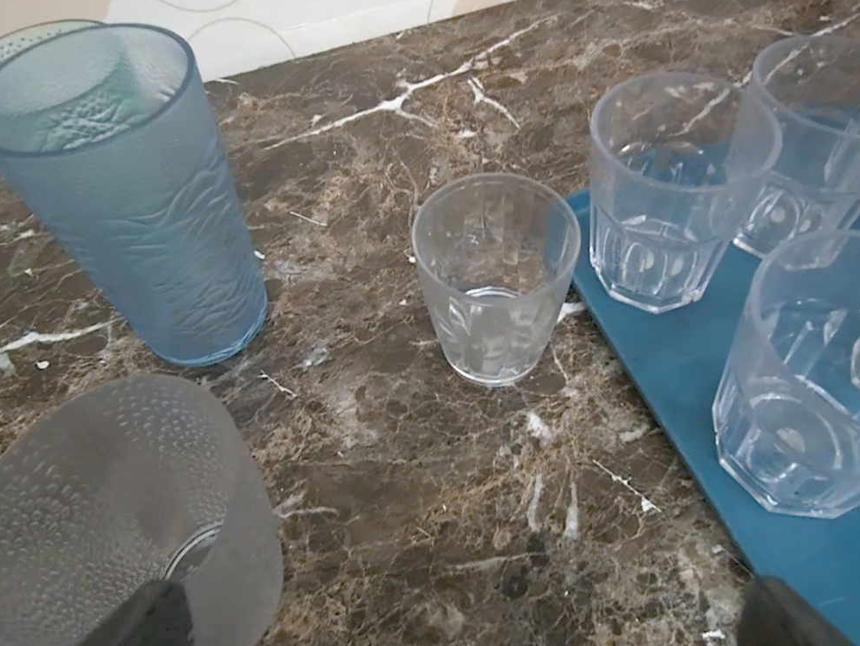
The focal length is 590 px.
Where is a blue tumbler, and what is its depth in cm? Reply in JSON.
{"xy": [85, 112], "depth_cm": 25.7}
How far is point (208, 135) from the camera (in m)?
0.24
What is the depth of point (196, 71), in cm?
22.8
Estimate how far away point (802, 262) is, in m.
0.23
